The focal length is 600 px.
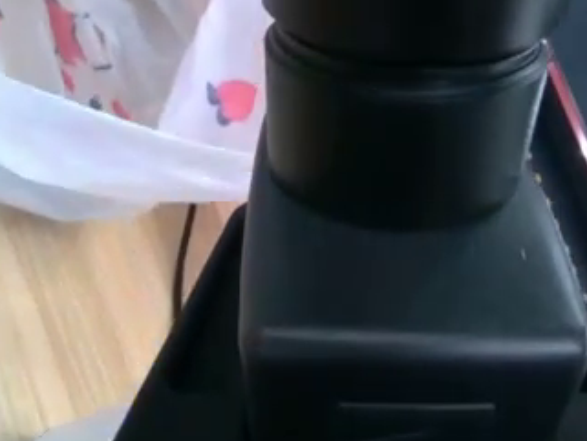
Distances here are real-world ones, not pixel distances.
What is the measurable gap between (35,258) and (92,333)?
0.044m

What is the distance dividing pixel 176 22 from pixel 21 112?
6.74 inches

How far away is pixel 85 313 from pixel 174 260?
0.127 metres

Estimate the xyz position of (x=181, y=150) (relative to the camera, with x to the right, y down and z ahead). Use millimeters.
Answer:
(-42, -26, 237)

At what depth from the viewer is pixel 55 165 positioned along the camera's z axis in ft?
0.714

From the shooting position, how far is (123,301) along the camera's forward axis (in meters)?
0.329

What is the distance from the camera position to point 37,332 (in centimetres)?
25.3

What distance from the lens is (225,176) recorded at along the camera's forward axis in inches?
9.93

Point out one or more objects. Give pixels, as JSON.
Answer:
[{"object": "bag", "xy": [17, 74]}]

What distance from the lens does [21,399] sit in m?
0.228

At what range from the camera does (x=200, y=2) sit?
34.2cm

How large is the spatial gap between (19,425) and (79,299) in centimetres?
7.8

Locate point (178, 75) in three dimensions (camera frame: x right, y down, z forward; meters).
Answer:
(-0.061, -0.077, 0.330)

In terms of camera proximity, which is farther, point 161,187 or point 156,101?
point 156,101

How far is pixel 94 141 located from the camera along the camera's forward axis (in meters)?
0.221

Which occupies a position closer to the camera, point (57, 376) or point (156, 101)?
point (57, 376)

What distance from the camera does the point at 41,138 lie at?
21.2cm
